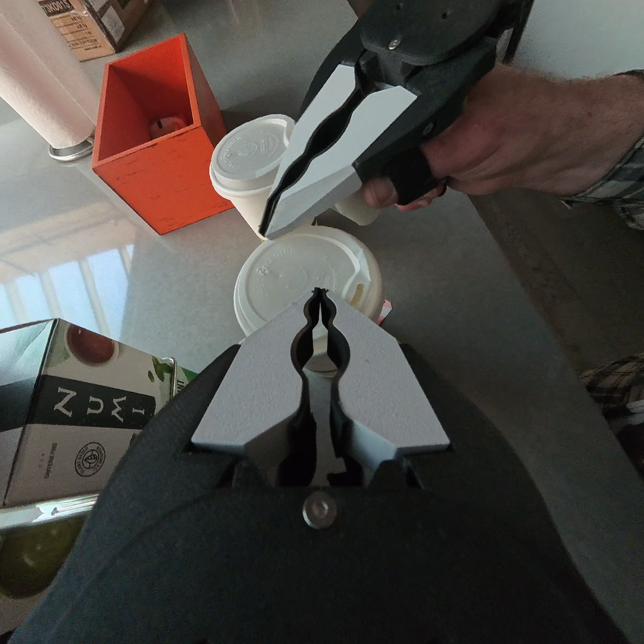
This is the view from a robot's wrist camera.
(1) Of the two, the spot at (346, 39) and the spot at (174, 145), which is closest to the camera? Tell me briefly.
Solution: The closer one is the spot at (346, 39).
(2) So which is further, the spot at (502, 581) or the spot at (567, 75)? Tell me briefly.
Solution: The spot at (567, 75), I'd say.
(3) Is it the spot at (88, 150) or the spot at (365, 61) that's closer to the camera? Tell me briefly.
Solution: The spot at (365, 61) is in front.
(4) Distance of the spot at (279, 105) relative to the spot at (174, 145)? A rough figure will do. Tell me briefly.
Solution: 0.25 meters or so.
